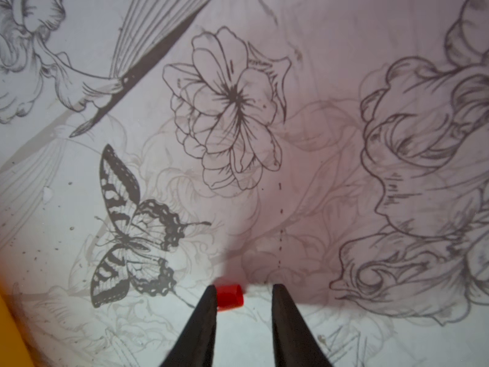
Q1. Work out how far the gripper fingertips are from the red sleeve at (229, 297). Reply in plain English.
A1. The separation between the fingertips and the red sleeve at (229, 297) measures 1.0 centimeters.

